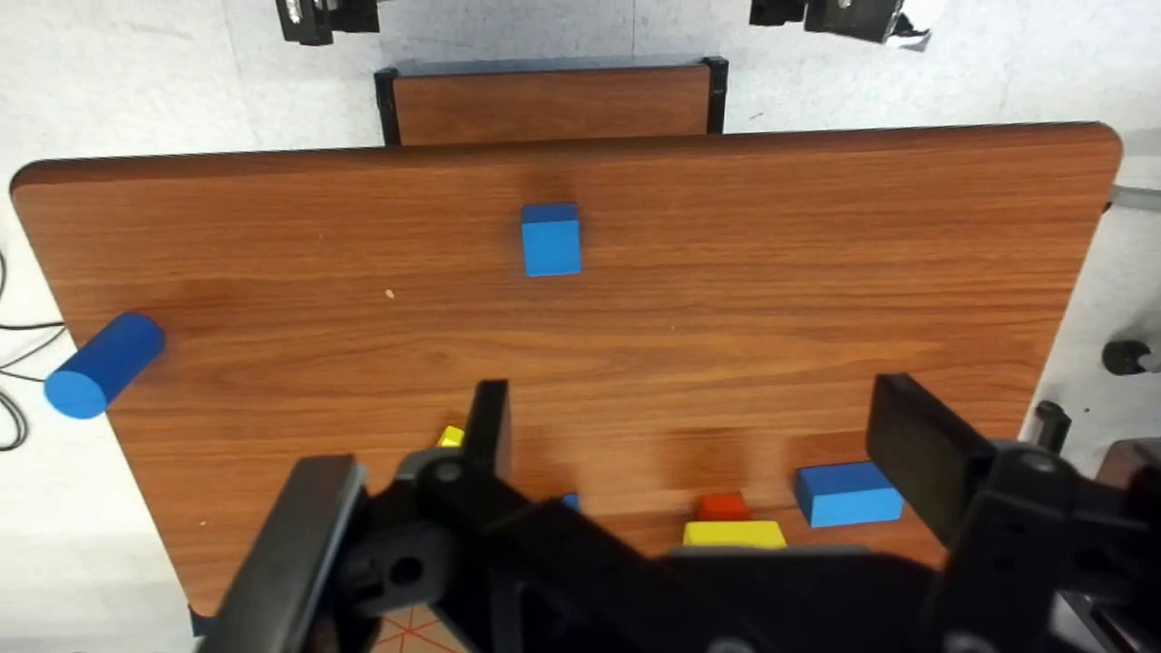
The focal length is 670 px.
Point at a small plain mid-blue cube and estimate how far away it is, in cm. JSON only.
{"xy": [550, 228], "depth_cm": 33.0}
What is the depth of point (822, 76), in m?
1.027
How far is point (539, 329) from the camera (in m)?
0.394
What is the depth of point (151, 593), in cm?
157.6
